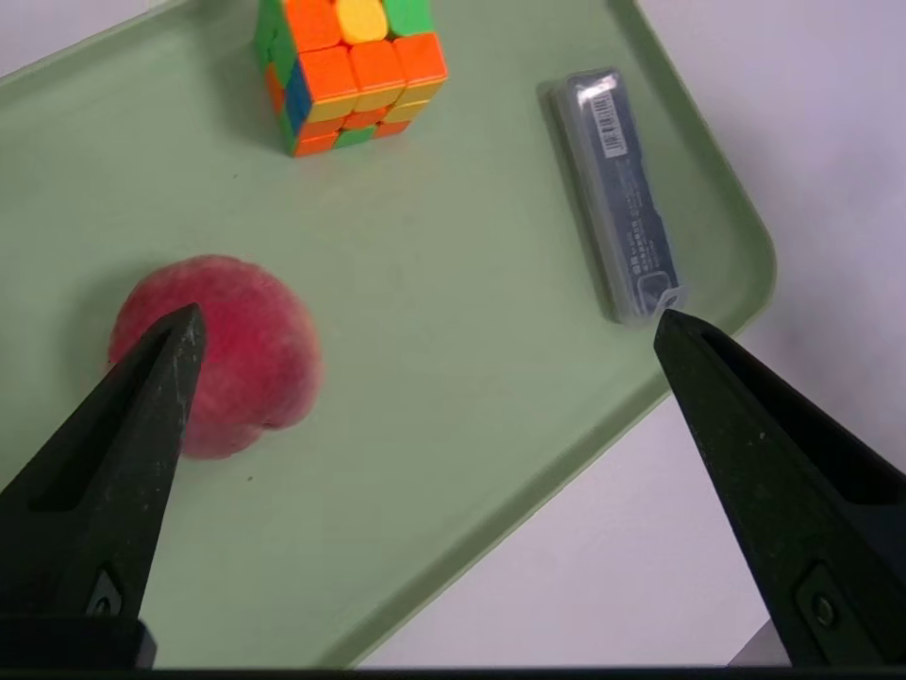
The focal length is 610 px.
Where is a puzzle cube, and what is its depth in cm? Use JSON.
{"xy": [350, 58], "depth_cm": 21.8}
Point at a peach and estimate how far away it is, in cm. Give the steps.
Location: (262, 366)
Edges: (157, 270), (281, 427)
Span in the image = √((281 - 157)² + (427 - 270)²) = 200 px
Real span ≈ 6.6 cm
Depth = focal length × real span / span in the image = 610 × 6.6 / 200 = 20.1 cm
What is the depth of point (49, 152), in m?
0.24
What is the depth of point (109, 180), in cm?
24.5
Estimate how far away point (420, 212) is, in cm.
28.1
